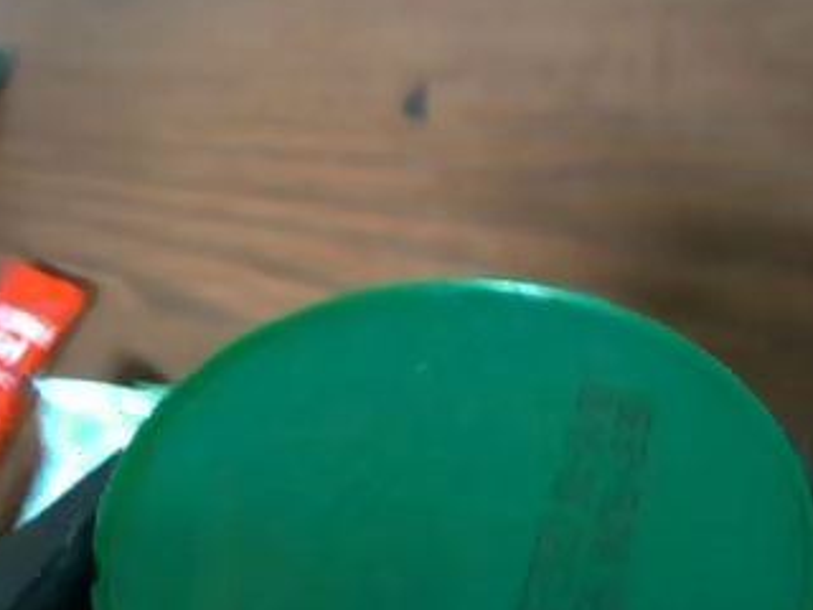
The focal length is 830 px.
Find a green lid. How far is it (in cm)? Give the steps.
Position in the image: (461, 486)
Endpoints: (110, 480), (804, 480)
Size in pixels = 804 - 110 = 694 px
Physical size ≈ 6.3 cm
Depth = focal length * physical size / size in pixels = 830 * 6.3 / 694 = 7.5 cm
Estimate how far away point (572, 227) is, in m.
0.262
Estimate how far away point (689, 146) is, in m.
0.264
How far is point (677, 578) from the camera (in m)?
0.068
